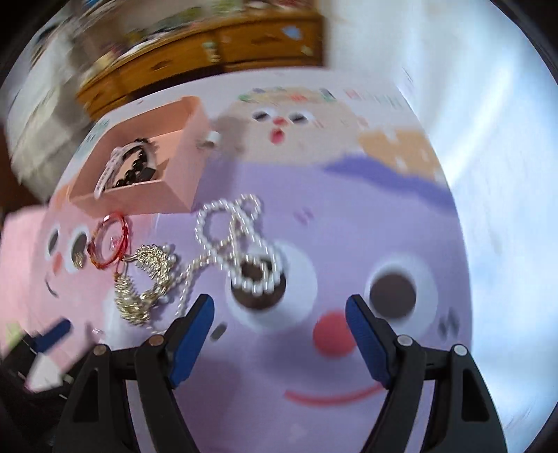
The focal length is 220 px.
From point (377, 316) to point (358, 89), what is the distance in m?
0.302

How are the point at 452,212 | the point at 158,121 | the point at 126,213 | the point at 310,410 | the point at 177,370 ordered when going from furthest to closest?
the point at 158,121, the point at 126,213, the point at 452,212, the point at 310,410, the point at 177,370

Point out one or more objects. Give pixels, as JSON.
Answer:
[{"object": "pearl necklace", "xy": [241, 244]}]

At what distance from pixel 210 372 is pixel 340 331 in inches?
3.88

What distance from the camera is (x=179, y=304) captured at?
0.147m

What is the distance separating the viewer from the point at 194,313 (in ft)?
0.292

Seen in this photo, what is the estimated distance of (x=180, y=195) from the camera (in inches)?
6.26

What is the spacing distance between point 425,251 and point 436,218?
0.039 metres

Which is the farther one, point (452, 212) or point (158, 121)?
point (158, 121)

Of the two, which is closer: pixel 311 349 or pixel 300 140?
pixel 311 349

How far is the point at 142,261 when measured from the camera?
0.165 metres

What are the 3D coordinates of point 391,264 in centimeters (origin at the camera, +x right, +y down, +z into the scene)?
(8.6, 1.9, 14.8)

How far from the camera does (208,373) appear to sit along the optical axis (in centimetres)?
12.8

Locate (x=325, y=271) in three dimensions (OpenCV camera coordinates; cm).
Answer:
(3.3, 2.3, 15.1)

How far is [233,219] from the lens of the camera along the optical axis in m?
0.172

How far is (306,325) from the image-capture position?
0.451ft

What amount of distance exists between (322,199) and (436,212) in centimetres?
11.3

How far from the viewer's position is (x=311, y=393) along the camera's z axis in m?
0.118
